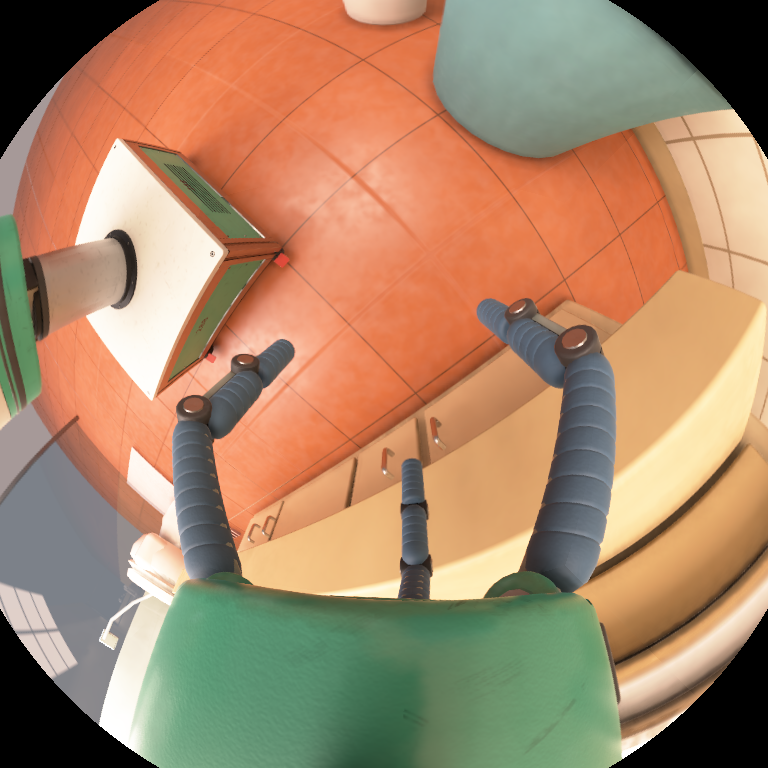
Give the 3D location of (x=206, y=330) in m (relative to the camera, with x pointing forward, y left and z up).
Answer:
(0.603, 0.478, 0.144)

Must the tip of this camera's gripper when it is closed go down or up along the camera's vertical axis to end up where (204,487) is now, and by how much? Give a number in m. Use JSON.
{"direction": "down", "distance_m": 0.030}

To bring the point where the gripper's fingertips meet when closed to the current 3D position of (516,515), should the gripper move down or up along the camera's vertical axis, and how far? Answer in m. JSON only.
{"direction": "down", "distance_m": 0.100}

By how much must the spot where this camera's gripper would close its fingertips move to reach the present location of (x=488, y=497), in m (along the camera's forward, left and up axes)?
(0.034, -0.082, -0.096)

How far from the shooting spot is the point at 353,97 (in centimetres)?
42.2

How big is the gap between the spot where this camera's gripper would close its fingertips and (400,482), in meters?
0.18

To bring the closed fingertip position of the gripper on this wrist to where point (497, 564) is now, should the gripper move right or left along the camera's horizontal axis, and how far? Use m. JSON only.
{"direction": "right", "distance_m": 0.085}

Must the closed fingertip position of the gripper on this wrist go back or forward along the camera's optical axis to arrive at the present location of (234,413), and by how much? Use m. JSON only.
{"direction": "back", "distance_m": 0.072}

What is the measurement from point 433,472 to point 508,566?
0.13 meters

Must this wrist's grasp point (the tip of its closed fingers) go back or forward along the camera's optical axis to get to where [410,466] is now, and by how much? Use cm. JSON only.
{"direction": "forward", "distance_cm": 2.1}

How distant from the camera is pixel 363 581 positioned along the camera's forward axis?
8.53 inches

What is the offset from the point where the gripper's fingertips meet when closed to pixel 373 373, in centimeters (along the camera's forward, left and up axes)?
(65.6, 3.9, 3.2)

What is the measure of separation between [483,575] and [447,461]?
0.411 ft

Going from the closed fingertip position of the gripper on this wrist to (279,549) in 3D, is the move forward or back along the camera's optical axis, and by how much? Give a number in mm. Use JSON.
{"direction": "forward", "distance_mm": 202}

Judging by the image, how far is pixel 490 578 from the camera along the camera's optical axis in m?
0.18

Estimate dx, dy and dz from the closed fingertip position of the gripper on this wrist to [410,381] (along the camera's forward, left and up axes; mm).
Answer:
(663, -76, 7)

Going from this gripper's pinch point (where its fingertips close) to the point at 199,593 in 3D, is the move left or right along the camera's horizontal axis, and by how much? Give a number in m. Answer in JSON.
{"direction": "left", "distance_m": 0.032}

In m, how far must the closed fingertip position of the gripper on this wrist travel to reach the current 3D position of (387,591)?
0.20

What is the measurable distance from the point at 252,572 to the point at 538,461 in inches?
19.58

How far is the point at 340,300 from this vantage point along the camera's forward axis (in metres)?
0.72
